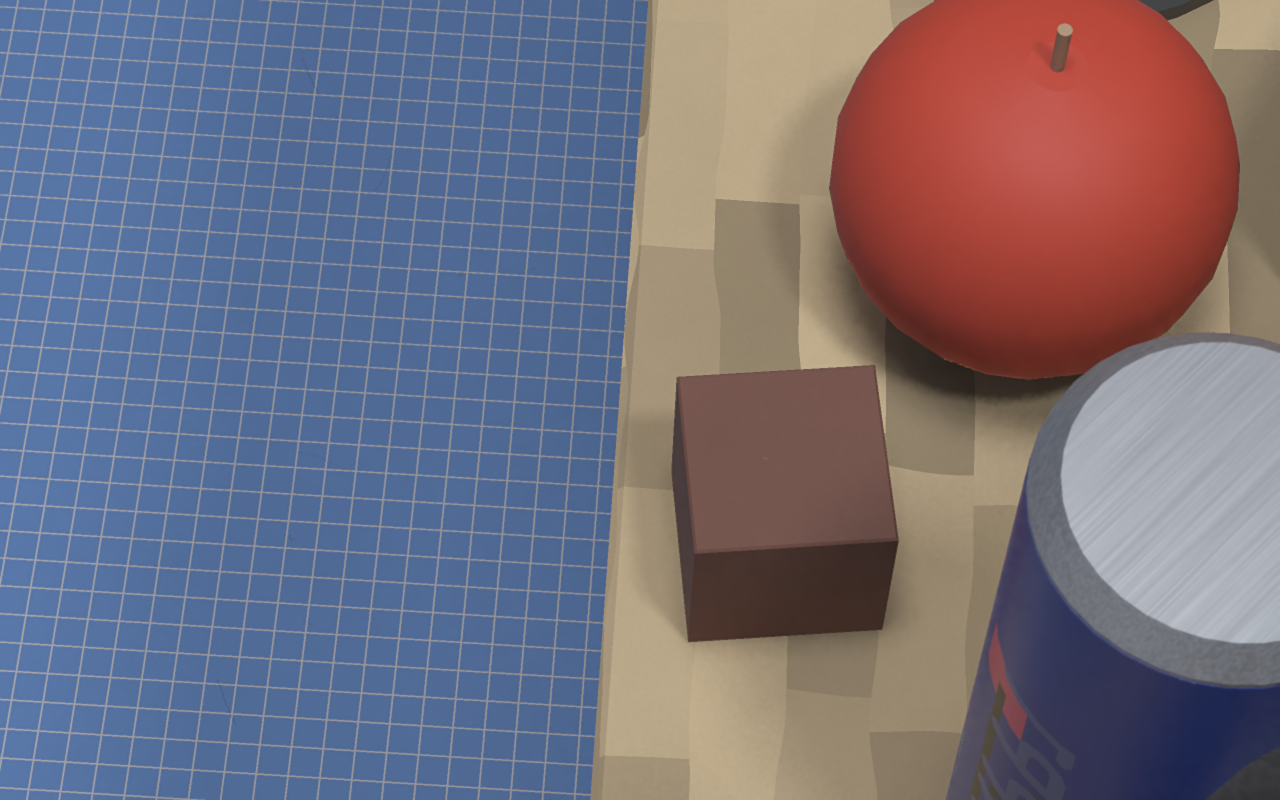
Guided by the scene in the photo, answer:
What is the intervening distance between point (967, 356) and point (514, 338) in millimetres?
1021

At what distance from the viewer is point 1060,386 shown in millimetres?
600

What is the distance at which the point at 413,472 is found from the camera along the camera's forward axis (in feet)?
5.09

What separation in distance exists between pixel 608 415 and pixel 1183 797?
1115 millimetres

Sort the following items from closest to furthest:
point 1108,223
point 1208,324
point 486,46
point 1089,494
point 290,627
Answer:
1. point 1089,494
2. point 1108,223
3. point 1208,324
4. point 290,627
5. point 486,46

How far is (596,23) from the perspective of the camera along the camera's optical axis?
1.68m

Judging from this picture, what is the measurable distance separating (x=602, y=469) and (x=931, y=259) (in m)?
1.00

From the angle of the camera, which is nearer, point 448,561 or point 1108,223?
point 1108,223

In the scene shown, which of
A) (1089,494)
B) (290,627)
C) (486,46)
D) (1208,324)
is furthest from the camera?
(486,46)

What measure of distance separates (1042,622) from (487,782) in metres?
1.04

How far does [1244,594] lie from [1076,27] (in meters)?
0.16

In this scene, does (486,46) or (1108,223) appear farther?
(486,46)

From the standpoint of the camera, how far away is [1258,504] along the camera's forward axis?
436 mm

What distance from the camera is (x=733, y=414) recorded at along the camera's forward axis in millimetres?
557

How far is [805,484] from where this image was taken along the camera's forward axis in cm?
55.1

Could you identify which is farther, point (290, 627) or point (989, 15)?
point (290, 627)

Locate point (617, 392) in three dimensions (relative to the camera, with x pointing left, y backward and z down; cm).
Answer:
(1.1, -157.5, -0.4)

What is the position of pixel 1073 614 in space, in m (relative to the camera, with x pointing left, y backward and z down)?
(-0.056, -0.433, 0.028)

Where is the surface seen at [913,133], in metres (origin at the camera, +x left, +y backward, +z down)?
(-0.046, -0.558, -0.045)

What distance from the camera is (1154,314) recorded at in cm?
56.5

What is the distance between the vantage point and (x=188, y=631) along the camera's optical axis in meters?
1.51

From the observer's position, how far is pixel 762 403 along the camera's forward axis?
0.56m

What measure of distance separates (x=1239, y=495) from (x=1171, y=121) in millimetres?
134
